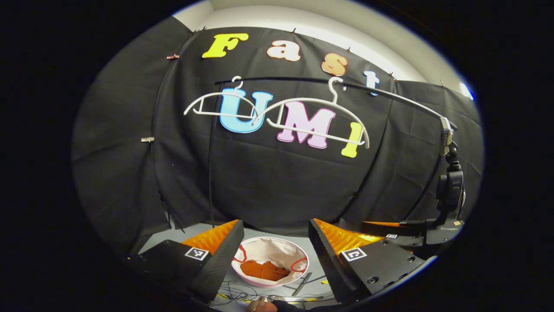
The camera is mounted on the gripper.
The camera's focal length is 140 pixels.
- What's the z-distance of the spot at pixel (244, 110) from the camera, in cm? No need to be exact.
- About 79 cm.
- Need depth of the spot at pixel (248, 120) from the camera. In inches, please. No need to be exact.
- About 32 in.
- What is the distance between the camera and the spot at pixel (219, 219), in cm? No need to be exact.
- About 109 cm.
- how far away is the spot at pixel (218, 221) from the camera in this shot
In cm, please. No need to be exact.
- About 109 cm.
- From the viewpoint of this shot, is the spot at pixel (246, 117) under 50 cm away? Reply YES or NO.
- NO.
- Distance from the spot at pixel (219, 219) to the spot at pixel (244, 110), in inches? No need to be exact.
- About 42 in.
